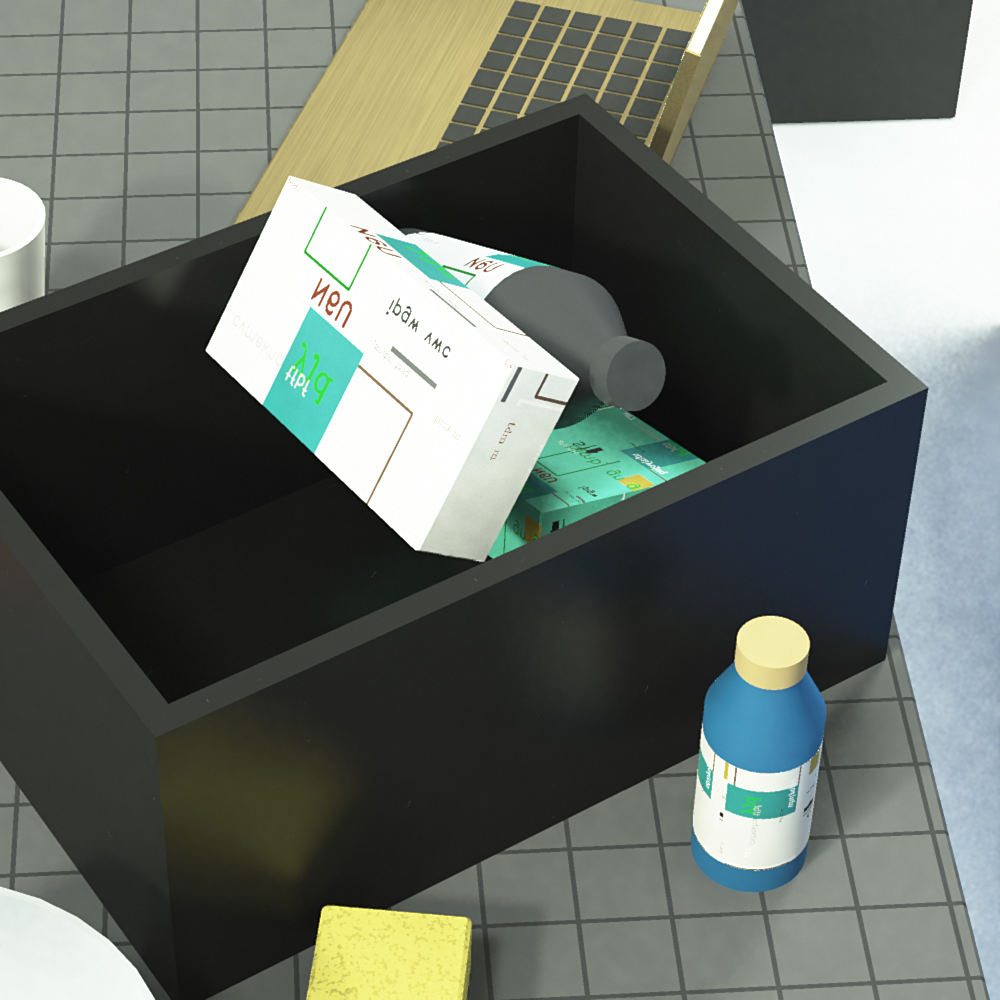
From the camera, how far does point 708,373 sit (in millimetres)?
1390

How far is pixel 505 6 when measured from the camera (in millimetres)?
1753

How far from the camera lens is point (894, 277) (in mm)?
2564

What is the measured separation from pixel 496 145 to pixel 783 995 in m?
0.43

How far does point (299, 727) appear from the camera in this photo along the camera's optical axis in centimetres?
114.7

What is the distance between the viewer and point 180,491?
139.9cm

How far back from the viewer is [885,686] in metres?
1.36

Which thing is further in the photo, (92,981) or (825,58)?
(825,58)

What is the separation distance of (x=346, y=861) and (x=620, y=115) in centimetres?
60.1

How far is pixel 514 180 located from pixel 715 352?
0.13 m

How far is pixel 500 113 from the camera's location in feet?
5.48

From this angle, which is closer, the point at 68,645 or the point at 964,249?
the point at 68,645

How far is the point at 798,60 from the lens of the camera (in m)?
2.68

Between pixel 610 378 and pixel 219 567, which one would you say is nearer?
pixel 610 378

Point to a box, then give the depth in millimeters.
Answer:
(390,370), 1233 millimeters

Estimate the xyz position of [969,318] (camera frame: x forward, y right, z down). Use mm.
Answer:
(2524, 408, -158)

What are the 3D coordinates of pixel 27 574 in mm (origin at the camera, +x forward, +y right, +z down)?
(1165, -190, 30)

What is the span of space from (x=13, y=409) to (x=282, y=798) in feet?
0.81
